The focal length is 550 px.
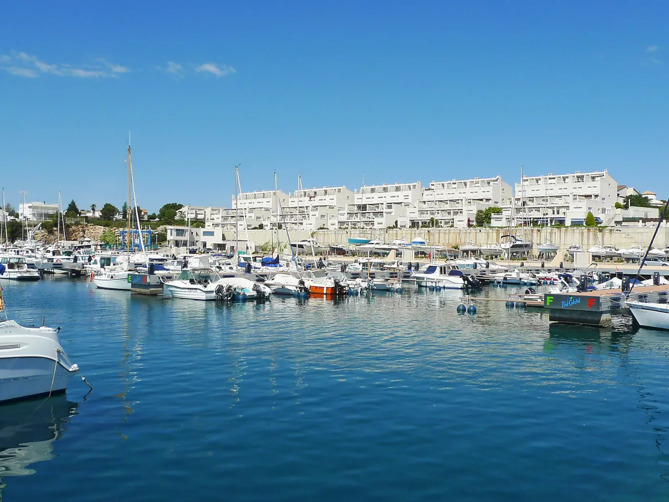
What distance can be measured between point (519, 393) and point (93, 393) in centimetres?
1461

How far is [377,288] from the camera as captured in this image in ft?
204

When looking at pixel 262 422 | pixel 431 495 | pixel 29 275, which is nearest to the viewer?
pixel 431 495

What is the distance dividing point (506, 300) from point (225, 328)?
25.8 metres

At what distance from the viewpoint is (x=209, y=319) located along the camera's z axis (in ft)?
126

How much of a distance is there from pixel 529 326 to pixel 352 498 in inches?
1093

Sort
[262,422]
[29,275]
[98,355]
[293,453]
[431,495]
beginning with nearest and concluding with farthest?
[431,495], [293,453], [262,422], [98,355], [29,275]

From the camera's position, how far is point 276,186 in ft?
238

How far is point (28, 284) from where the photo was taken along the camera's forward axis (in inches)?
2735

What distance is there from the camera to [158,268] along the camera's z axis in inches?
2525

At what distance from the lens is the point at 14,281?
240ft

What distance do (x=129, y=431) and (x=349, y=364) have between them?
10716 millimetres

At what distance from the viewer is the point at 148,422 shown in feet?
52.1

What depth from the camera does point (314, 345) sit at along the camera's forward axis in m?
28.1

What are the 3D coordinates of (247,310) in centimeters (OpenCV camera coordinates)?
(-676, 463, 4363)

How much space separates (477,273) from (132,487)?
216 feet

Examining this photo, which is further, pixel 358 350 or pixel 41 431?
pixel 358 350

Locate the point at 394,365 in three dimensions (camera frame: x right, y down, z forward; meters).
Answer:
(2.60, 4.90, 23.74)

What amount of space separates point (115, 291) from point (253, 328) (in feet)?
97.8

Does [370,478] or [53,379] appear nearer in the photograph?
[370,478]

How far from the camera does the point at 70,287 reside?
212 ft

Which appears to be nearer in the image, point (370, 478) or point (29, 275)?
point (370, 478)

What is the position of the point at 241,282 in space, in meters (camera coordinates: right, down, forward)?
(-8.47, 2.87, 50.74)
